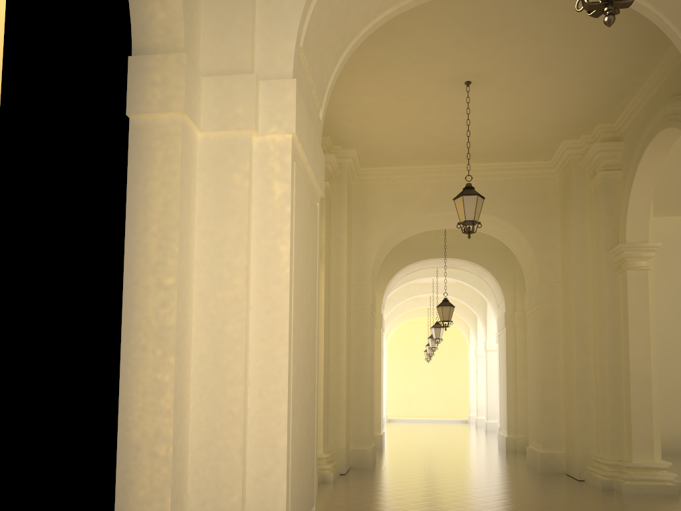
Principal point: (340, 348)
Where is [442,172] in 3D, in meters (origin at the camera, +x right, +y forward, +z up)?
(2.24, 12.77, 3.85)

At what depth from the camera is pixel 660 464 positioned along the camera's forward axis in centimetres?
979

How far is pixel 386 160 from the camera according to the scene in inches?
490

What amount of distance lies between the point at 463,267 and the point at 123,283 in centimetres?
1514

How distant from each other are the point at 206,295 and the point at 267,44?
6.59 ft

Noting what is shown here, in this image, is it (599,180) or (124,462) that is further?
(599,180)

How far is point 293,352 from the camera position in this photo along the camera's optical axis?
4481mm

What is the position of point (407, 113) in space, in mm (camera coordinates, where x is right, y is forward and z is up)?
(1190, 10367, 4182)

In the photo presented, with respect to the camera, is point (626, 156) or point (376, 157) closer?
point (626, 156)

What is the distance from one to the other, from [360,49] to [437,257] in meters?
9.31

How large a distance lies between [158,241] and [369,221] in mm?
9356

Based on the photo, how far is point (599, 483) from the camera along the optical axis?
10.2m

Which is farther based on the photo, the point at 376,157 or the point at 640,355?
the point at 376,157

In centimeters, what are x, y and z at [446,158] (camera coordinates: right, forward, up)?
(225, 1234, 402)

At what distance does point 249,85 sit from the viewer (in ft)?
14.3

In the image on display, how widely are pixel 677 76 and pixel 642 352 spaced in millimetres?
4325

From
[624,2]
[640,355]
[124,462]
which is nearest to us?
[624,2]

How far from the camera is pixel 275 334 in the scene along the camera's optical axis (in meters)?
4.32

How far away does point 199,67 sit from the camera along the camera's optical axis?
175 inches

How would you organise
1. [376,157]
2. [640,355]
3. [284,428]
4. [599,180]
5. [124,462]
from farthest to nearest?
[376,157] → [599,180] → [640,355] → [284,428] → [124,462]

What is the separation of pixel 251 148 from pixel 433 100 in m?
6.55

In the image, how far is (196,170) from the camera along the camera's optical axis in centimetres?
438

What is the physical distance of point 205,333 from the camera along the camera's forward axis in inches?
168
